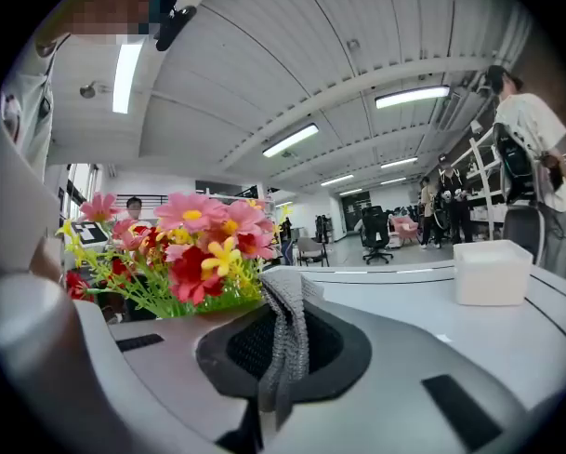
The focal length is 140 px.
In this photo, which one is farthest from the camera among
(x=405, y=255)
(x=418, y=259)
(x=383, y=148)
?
(x=383, y=148)

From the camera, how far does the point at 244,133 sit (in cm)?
251.0

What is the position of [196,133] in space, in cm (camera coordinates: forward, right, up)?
(216.5, -166.0, 177.4)

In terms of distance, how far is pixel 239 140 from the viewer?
105.67 inches

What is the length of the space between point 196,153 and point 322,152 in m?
3.26

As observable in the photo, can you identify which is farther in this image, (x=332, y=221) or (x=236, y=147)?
(x=332, y=221)

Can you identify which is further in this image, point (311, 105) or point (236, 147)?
point (236, 147)

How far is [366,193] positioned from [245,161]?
14.790ft

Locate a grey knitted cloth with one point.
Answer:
(285, 307)

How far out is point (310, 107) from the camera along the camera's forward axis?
5.971 feet

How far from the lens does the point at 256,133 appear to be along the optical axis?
8.287 ft

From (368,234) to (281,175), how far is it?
3.40 metres

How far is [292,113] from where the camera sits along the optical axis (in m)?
2.01

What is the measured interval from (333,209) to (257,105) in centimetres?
401.9

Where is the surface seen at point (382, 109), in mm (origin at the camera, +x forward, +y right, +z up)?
(1889, 1916, 2318)

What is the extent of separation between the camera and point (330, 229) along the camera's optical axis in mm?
4964

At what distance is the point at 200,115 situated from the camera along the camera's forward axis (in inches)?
70.29

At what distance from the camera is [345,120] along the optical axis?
92.08 inches
